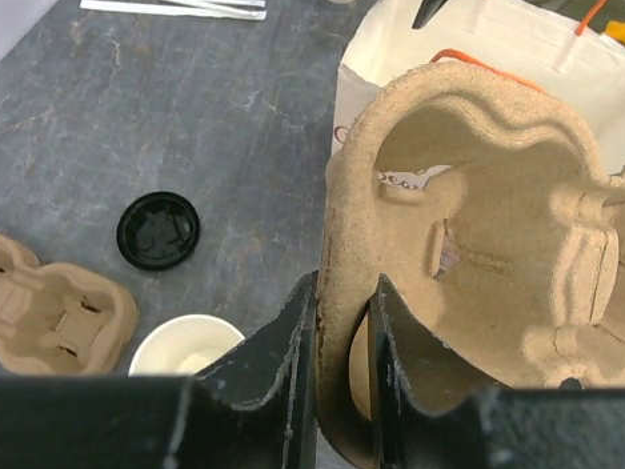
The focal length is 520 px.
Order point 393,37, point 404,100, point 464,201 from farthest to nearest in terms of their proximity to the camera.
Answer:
point 393,37
point 464,201
point 404,100

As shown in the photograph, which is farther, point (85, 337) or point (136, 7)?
point (136, 7)

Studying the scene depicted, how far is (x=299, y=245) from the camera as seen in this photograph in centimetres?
59.3

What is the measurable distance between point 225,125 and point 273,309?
9.19 inches

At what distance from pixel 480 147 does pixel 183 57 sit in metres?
0.604

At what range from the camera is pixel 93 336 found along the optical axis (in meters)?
0.526

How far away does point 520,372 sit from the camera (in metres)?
0.169

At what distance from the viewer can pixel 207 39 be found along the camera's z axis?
26.85 inches

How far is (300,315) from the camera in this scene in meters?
0.111

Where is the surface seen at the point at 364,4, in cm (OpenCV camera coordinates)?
(7.1, -31.4, 70.0)

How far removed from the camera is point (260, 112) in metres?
0.647

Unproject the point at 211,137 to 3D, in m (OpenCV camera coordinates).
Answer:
(-0.121, -0.117, 0.636)

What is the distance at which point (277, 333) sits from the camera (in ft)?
0.329

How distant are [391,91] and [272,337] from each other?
5.9 cm

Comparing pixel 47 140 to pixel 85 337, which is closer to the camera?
pixel 85 337

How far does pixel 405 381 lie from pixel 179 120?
2.023 feet

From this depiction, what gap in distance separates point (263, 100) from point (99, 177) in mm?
213

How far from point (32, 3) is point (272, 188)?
40.4 centimetres

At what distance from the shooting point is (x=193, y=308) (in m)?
0.573

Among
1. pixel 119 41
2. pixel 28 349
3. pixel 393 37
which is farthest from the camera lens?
pixel 119 41

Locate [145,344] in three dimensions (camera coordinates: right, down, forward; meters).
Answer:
(-0.116, 0.077, 0.375)

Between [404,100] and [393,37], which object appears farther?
[393,37]

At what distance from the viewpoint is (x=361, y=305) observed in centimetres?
11.9
